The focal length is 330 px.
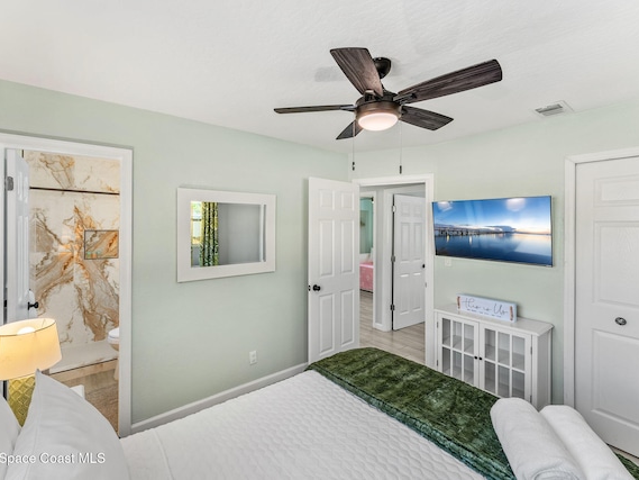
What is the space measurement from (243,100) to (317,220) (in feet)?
4.69

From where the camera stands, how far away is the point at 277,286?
10.5ft

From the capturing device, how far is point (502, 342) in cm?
274

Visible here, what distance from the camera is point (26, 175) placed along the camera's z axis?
94.0 inches

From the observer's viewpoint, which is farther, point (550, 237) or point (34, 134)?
point (550, 237)

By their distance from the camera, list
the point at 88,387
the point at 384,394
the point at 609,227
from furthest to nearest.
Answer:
1. the point at 88,387
2. the point at 609,227
3. the point at 384,394

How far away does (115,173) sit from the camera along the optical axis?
3961mm

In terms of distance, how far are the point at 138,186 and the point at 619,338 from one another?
3.60 m

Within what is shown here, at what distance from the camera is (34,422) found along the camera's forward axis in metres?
1.00

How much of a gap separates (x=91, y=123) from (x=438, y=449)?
2.74 metres

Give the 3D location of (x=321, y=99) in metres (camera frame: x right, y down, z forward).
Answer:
(0.01, -0.92, 2.14)

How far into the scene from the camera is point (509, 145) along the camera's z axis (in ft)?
9.41

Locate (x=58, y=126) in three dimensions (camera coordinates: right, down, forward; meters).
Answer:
(-1.65, -0.72, 2.02)

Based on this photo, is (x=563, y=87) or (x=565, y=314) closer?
(x=563, y=87)

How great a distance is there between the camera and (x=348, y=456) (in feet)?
4.45

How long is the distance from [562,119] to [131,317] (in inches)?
140

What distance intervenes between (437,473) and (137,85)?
2515mm

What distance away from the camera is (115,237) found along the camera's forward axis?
156 inches

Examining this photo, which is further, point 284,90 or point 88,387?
point 88,387

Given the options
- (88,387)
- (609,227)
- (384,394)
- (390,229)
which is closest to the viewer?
(384,394)

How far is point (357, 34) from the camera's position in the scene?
146 cm

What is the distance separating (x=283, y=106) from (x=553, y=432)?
2.29m

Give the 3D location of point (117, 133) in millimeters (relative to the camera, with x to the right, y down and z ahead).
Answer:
(-1415, -746, 2241)
